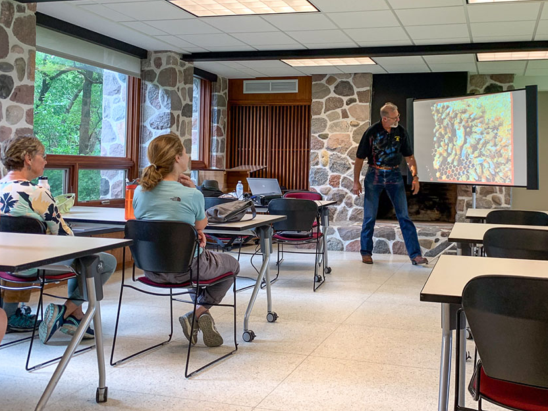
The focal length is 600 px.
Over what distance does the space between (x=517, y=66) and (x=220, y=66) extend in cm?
404

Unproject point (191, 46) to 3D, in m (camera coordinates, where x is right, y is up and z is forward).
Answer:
(-1.00, 1.95, 7.38)

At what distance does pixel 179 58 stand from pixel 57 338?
16.1ft

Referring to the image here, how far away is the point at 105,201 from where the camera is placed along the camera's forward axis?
23.0 ft

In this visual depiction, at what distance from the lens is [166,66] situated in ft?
25.0

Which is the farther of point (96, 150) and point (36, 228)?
point (96, 150)

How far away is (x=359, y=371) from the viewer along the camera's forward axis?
128 inches

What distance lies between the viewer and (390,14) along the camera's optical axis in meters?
5.66

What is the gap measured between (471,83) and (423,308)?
4.97 meters

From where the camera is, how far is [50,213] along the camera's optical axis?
128 inches

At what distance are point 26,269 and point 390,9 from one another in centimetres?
440

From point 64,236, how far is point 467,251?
2277mm

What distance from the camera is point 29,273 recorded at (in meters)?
3.21

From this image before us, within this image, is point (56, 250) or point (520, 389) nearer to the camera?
point (520, 389)

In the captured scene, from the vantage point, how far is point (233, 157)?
992cm

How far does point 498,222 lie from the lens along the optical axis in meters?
4.13

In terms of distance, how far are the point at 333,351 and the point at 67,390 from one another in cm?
153

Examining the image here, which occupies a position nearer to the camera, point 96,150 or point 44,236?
point 44,236

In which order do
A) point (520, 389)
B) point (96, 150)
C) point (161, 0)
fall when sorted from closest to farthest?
point (520, 389) < point (161, 0) < point (96, 150)

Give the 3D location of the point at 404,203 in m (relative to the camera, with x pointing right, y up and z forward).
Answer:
(1.49, 0.02, 6.90)

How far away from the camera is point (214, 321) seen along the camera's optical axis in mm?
3997

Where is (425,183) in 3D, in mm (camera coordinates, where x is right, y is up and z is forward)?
(2095, 305, 8337)

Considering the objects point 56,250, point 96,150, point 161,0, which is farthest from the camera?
point 96,150
